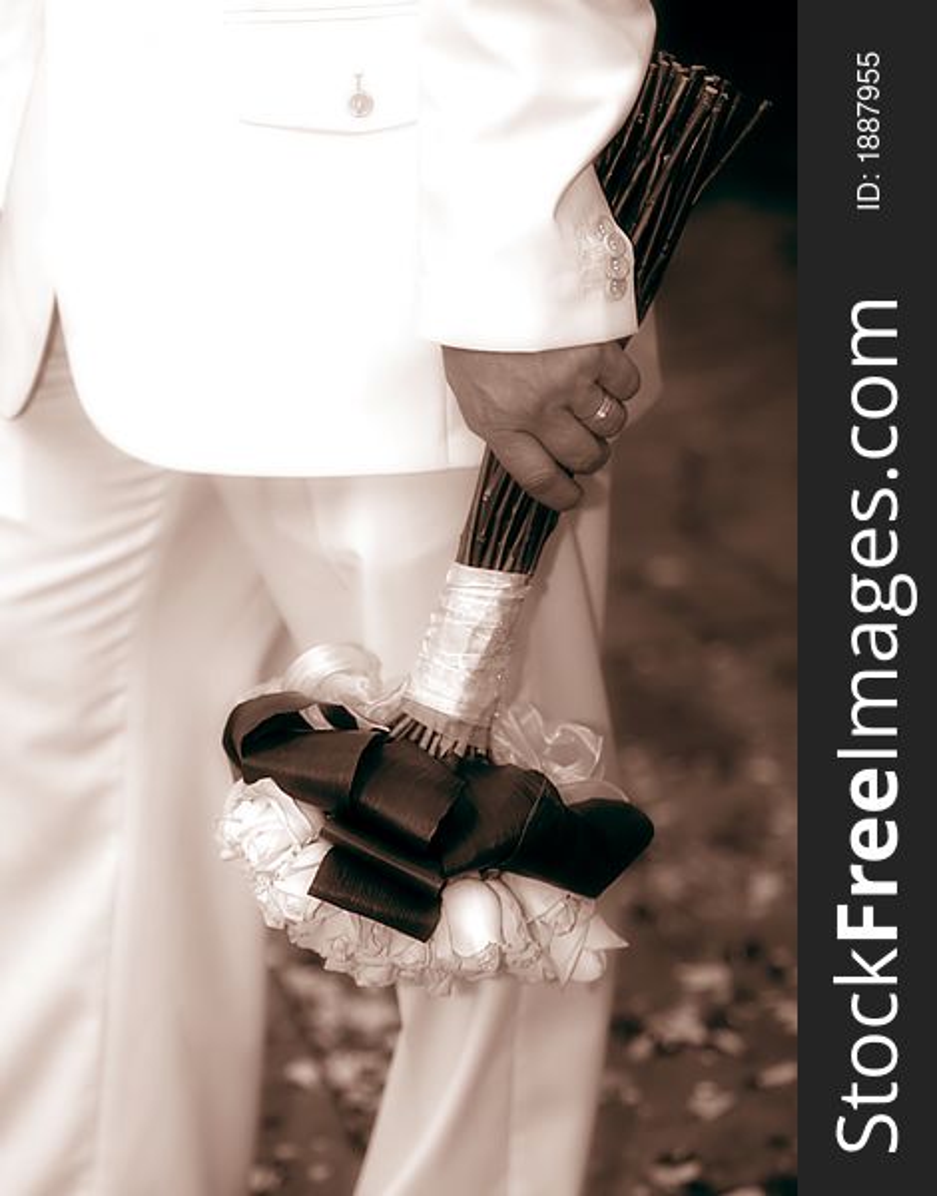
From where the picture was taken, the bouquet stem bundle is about 1.6 metres away.
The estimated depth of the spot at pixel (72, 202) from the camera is 1.6 metres.
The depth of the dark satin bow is 1.5 metres.
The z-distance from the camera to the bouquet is 1.6 metres.
